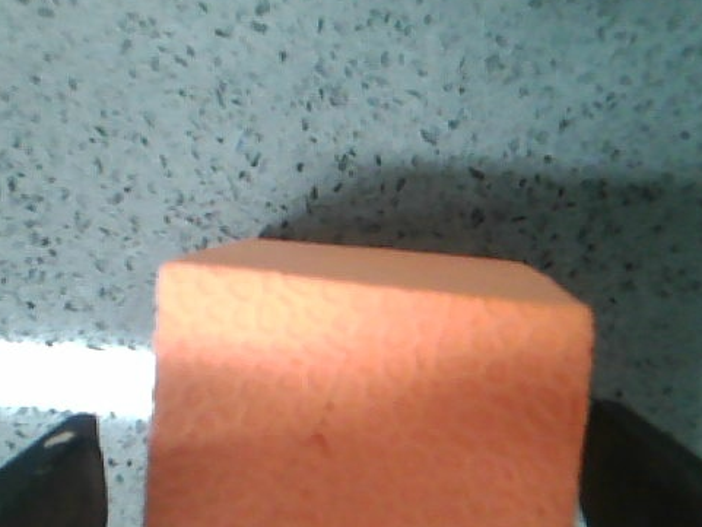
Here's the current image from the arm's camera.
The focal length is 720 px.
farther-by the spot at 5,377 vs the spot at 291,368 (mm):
68
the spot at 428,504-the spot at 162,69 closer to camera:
spot at 428,504
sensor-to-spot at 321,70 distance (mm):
157
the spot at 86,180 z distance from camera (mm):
162
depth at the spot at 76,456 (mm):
100
